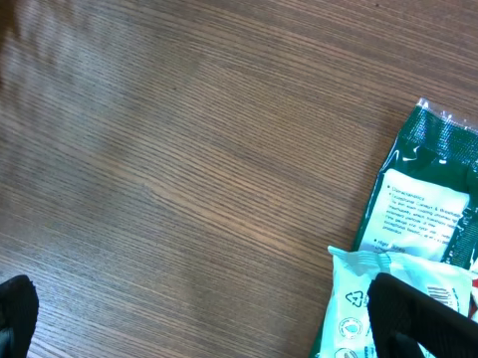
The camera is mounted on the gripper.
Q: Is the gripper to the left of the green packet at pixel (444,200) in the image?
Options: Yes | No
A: Yes
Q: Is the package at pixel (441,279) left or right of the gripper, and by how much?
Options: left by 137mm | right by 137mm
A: right by 137mm
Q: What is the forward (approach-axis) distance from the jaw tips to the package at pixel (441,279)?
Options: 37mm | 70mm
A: 70mm
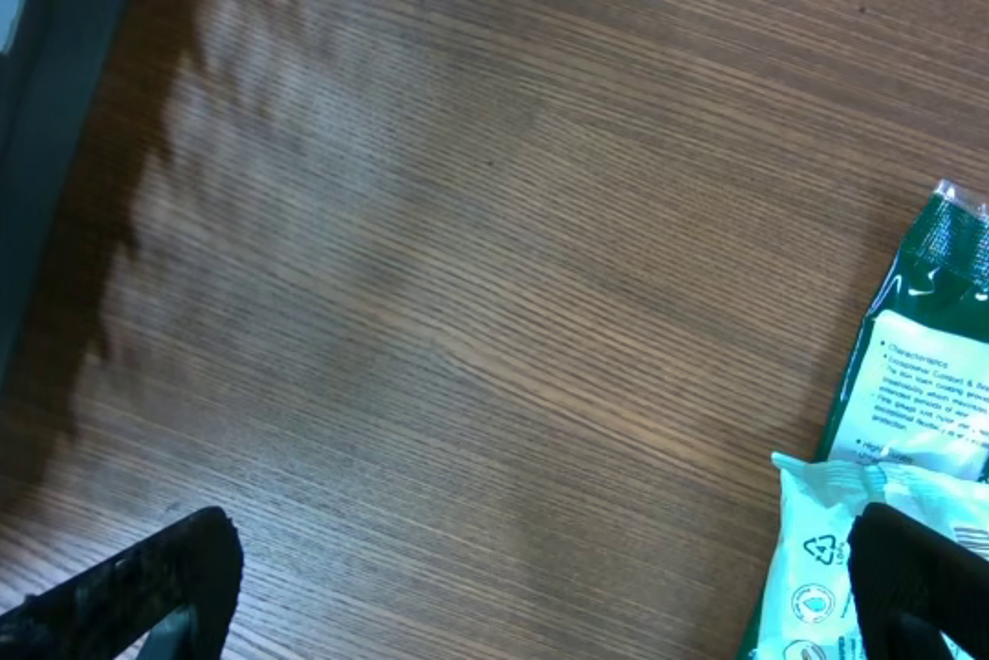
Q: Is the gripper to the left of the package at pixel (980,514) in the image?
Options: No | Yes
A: Yes
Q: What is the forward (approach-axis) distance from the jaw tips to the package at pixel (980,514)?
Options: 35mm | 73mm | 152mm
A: 73mm
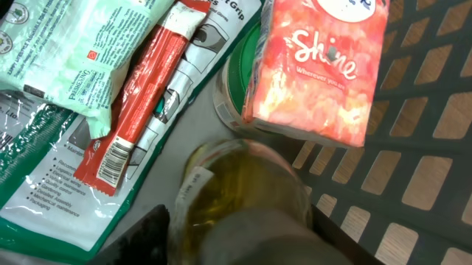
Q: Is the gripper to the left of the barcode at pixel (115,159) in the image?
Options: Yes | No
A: No
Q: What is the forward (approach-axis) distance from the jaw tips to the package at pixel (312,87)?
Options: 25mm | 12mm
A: 25mm
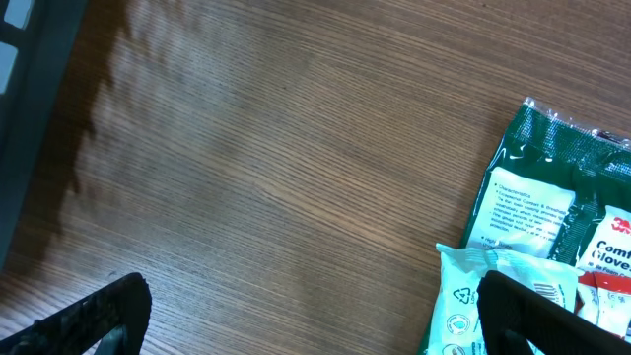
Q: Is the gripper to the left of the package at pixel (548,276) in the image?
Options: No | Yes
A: Yes
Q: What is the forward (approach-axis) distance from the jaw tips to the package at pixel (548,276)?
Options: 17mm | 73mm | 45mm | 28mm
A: 73mm
